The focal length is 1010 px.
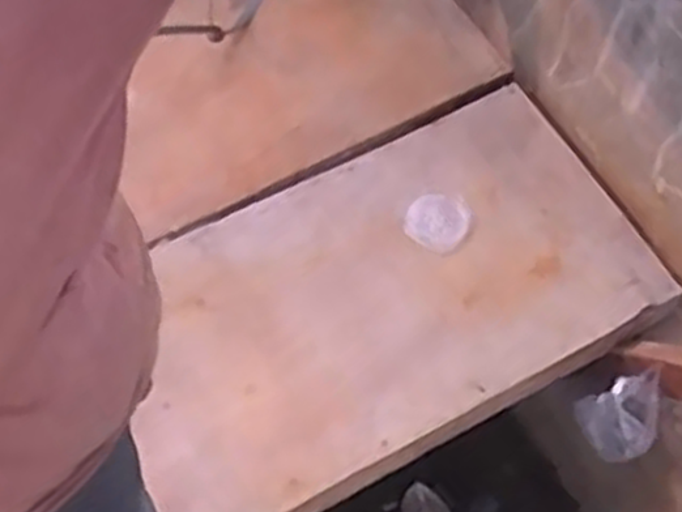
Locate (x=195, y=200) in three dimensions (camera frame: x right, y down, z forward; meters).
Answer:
(-0.194, -0.074, 1.341)

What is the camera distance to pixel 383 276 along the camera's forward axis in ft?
4.262

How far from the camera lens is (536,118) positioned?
56.61 inches

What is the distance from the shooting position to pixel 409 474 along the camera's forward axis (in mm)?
1863

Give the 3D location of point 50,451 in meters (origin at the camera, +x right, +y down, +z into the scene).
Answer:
(-0.158, 0.105, 0.556)

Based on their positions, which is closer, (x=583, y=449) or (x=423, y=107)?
(x=423, y=107)

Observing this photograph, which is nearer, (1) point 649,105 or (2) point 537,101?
(1) point 649,105

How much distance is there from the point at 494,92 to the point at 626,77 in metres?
0.251

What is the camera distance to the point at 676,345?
1309mm

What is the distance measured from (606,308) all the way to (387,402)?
13.92 inches

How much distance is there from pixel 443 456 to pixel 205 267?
0.687 m

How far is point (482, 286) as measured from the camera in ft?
4.351

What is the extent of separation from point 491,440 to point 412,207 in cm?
56.9

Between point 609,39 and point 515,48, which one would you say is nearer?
point 609,39

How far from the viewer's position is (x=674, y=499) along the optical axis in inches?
56.22

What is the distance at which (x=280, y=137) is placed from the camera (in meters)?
1.380

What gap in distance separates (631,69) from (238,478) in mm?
684

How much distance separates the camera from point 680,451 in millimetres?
1387

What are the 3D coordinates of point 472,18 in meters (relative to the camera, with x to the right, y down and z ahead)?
(0.200, -0.361, 1.513)

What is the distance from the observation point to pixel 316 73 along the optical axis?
1407 millimetres

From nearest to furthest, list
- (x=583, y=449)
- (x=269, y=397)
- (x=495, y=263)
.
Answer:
(x=269, y=397)
(x=495, y=263)
(x=583, y=449)

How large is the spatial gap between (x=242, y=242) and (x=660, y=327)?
56.3 cm

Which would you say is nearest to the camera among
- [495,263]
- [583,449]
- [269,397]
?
[269,397]
